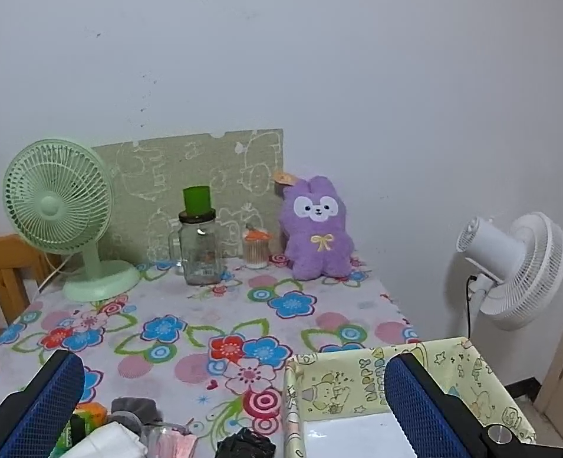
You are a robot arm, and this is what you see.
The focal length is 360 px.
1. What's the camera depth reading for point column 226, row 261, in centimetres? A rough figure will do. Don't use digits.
eighty-one centimetres
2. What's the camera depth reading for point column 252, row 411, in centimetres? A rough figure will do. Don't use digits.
thirty-eight centimetres
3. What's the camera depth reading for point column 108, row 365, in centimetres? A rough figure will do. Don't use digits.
forty-five centimetres
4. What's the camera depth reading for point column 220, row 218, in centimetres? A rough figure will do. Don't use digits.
eighty-two centimetres
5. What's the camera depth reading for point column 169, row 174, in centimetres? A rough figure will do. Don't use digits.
seventy-eight centimetres
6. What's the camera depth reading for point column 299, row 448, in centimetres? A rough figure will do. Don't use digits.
twenty-three centimetres
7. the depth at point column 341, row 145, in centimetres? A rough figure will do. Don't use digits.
eighty centimetres
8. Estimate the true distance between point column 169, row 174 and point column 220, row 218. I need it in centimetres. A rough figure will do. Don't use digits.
fifteen centimetres
